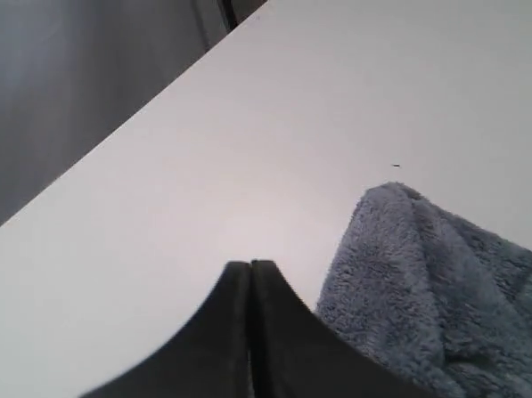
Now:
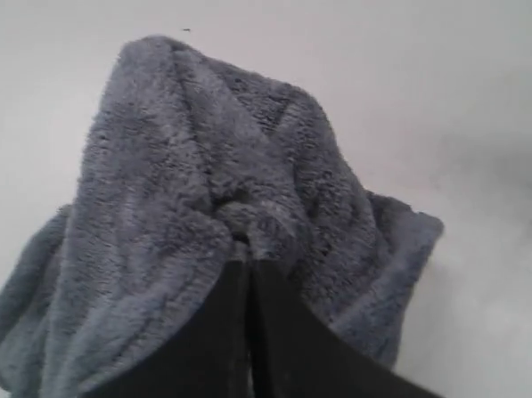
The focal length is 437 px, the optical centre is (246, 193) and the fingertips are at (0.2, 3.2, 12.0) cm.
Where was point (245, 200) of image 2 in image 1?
[483, 366]
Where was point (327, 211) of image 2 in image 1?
out of view
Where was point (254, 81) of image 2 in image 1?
[493, 242]
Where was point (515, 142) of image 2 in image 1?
out of view
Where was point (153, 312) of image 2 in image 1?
out of view
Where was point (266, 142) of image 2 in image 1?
[512, 310]
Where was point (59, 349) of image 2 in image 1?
out of view
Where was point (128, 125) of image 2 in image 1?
[373, 266]
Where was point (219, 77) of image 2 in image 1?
[457, 232]
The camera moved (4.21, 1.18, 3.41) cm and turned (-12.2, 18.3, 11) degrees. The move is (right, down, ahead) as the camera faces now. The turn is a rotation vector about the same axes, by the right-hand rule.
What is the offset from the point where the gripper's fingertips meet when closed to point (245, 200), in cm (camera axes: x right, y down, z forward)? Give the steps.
Match in image 1: (483, 366)
Lens distortion: small
Without the rotation = (483, 366) rotated by (12.2, -18.3, -11) degrees = (333, 224)
Parallax in x = 333 − 245 = 88 px
Pixels from centre = 333 − 246 = 87 px
Depth = (focal length × move right − pixels from centre × move ahead) / parallax = (437 × 4.21 − 87 × 3.41) / 88 = (1839.77 − 296.67) / 88 = 1543.1 / 88 = 17.5 cm
Right of the camera = (x − centre x) × depth / focal length = (245 − 246) × 17.5 / 437 = 0.0 cm
Down from the camera = (y − centre y) × depth / focal length = (200 − 193) × 17.5 / 437 = 0.3 cm
Offset = (right, down, depth) − fingertips = (0.0, 0.3, 17.5) − (0.2, 3.2, 12.0) = (-0.2, -2.9, 5.5) cm
Between the fingers? no
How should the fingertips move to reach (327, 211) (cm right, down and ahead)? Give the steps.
Match in image 1: out of view, so can't triangulate
Estimated depth ≈ 19.3 cm
Right of the camera = (x − centre x) × depth / focal length = (327 − 246) × 19.3 / 437 = 3.6 cm
Down from the camera = (y − centre y) × depth / focal length = (211 − 193) × 19.3 / 437 = 0.8 cm
Offset = (right, down, depth) − fingertips = (3.6, 0.8, 19.3) − (0.2, 3.2, 12.0) = (3.4, -2.4, 7.3) cm
Between the fingers? no
